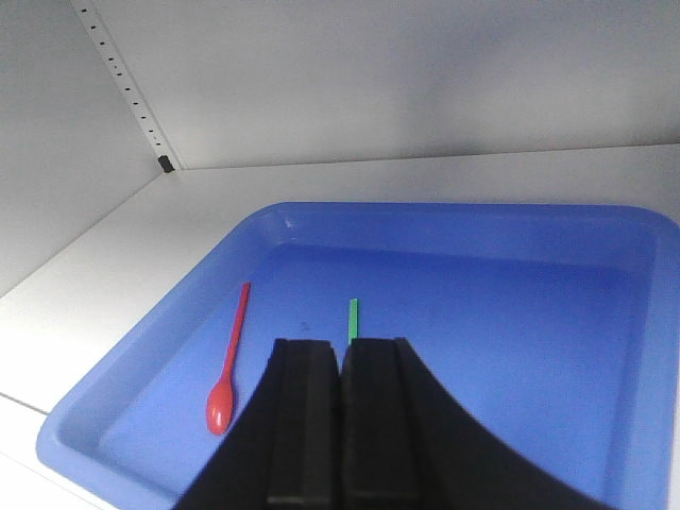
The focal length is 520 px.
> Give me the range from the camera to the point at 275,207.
I'd estimate 18.2 inches.
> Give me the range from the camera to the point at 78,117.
I'd estimate 25.1 inches.
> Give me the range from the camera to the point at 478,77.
I'd estimate 18.1 inches.
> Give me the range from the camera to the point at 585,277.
I'd estimate 12.6 inches.
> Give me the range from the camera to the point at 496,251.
I'd estimate 14.1 inches.
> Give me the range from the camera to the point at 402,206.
I'd estimate 15.6 inches.
